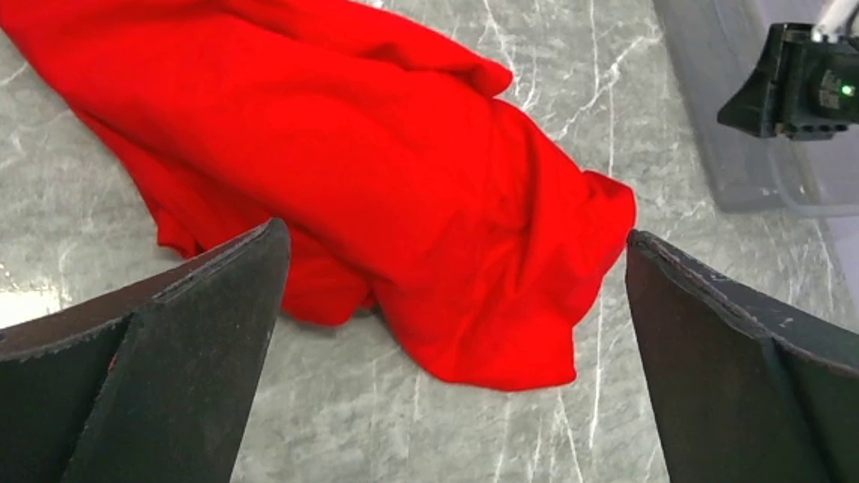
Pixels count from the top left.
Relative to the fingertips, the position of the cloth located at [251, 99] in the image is higher.
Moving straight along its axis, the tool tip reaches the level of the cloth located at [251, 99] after 129 millimeters.
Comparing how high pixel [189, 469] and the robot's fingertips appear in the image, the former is lower.
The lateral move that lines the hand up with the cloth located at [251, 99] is 109 millimeters left.
